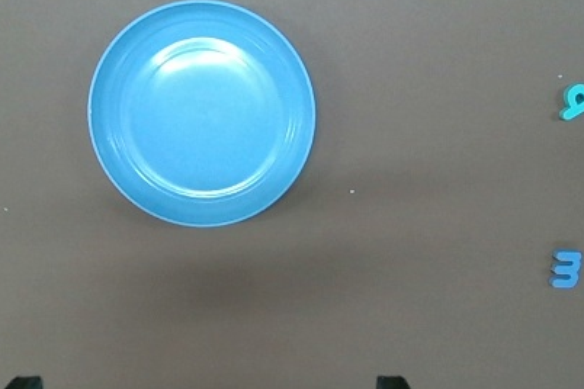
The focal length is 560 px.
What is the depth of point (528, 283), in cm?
54.1
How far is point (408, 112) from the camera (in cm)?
51.1
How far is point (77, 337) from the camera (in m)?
0.552
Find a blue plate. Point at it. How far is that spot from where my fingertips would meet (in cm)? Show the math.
Where the fingertips would meet: pixel (211, 388), depth ≈ 16.4 cm
Blue plate: pixel (202, 115), depth ≈ 50.7 cm
Ahead = object depth - fingertip depth = 50.7 - 16.4 = 34.3 cm
Right of the fingertips ≈ -3.0 cm
Down from the fingertips ≈ -11.7 cm
Total distance = √(ahead² + right² + down²) = √(34.3² + (-3.0)² + (-11.7)²) = 36.4 cm
